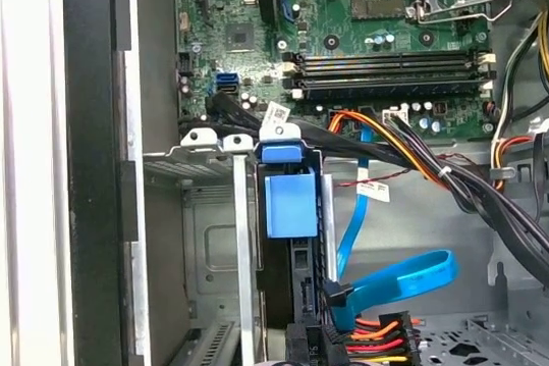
> Planning a pinch grasp on the blue plastic latch near [292, 217]: how wide is it?
2.1 cm
> Let me know the depth of the motherboard.
31.5 cm
> How far away does the blue plastic latch near [292, 217] sit from the point where this was shot?
16.8 cm
> need distance the blue plastic latch near [292, 217] to the motherboard near [306, 24]
20.3 cm
